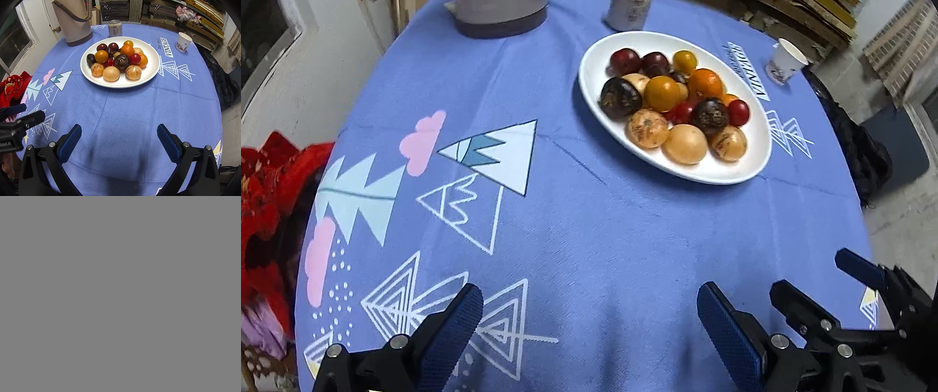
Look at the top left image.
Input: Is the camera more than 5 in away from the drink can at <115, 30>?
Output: Yes.
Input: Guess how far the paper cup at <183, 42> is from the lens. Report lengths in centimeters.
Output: 28 cm.
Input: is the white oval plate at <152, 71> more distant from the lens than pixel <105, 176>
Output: Yes.
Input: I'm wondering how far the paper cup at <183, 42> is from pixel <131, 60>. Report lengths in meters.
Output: 0.30 m.
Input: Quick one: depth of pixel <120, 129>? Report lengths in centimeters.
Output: 21 cm.
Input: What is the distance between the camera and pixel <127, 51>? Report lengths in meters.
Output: 0.24 m.
